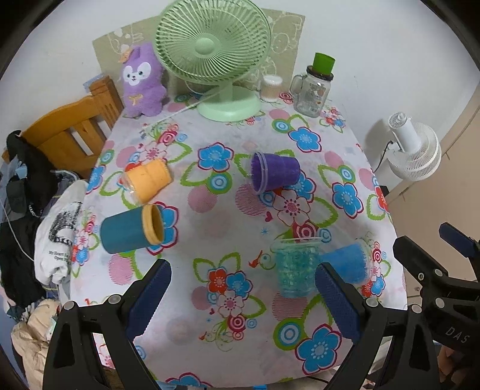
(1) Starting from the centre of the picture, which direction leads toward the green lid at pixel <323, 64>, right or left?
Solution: right
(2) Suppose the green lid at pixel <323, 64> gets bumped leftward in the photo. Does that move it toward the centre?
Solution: yes
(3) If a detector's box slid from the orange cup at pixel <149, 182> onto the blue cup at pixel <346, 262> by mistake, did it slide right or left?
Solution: right
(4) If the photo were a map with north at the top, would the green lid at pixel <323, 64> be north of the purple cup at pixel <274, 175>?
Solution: yes
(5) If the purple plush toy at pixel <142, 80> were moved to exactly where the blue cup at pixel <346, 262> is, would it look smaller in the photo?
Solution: no
